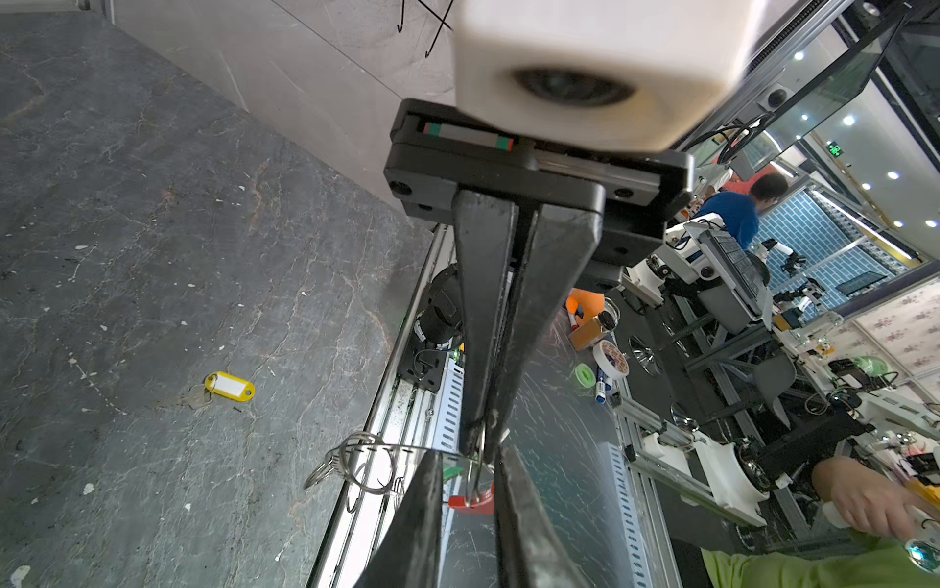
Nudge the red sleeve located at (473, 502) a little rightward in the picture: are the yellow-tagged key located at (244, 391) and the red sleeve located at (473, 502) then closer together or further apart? further apart
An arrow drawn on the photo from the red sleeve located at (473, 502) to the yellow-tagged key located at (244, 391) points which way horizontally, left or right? left
